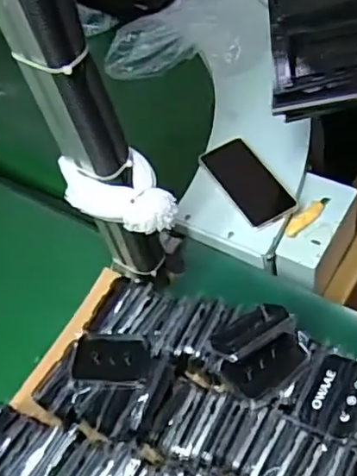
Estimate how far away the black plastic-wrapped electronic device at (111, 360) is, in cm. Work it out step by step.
Opposite edges: (73, 356), (152, 362)
Real size across the line of sight ≈ 9.2 cm
Size in the image = √((152 - 73)² + (362 - 356)²) = 79 px
Focal length ≈ 570 px
Distance from the camera = focal length · real size / size in the image = 570 · 9.2 / 79 = 66.4 cm
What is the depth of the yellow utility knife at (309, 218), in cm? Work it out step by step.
Opposite edges: (284, 233), (329, 197)
Real size across the line of sight ≈ 8.3 cm
Size in the image = √((329 - 284)² + (233 - 197)²) = 58 px
Distance from the camera = focal length · real size / size in the image = 570 · 8.3 / 58 = 81.6 cm
